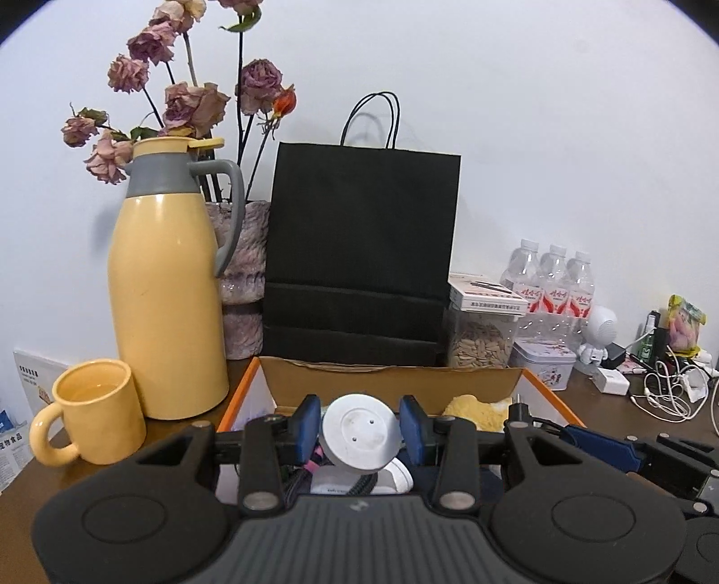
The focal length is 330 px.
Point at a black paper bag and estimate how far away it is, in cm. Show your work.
Pixel: (360, 232)
Edges: (267, 247), (448, 263)
Span in the image = sqrt((448 - 267)**2 + (263 - 247)**2) = 182 px
Actual span ~ 24.9 cm
Depth = focal length * actual span / span in the image = 330 * 24.9 / 182 = 45.1 cm
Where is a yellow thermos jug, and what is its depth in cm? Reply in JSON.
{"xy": [166, 262], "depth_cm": 28.9}
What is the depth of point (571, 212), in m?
0.514
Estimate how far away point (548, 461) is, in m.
0.079
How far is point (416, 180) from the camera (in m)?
0.407
